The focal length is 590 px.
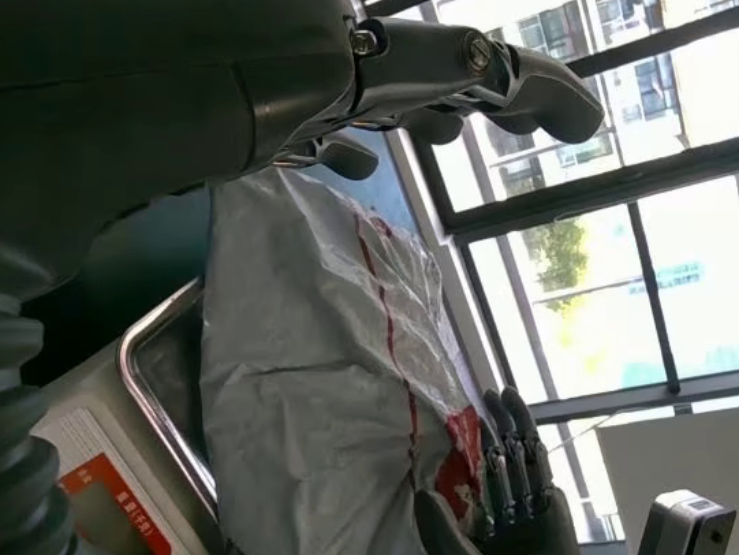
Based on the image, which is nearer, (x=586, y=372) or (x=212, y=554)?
(x=212, y=554)

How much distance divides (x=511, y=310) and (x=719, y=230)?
902 mm

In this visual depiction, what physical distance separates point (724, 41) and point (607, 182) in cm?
60.1

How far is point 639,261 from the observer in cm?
229.5

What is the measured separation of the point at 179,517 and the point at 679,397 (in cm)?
256.8

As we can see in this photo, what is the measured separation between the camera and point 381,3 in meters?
2.171

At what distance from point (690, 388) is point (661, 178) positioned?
944 mm

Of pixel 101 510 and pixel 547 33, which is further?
pixel 547 33

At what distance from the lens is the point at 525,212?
233.0cm

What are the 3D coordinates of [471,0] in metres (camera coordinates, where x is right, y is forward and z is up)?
(0.371, 2.117, 0.989)

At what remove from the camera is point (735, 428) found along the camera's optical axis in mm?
2029

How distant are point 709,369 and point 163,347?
2581 mm

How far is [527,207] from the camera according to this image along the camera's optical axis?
2.323 metres

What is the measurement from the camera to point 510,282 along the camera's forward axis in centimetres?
253.4

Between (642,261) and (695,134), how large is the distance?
0.534 meters

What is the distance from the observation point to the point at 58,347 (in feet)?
1.091

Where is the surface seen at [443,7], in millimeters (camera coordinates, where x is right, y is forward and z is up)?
(272, 2158, 977)

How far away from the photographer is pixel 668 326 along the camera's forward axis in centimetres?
234.6

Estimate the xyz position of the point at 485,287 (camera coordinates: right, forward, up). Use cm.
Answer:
(51.8, 258.2, -4.6)

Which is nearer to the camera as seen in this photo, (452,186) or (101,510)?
(101,510)

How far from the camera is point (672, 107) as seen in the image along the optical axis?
6.594 feet
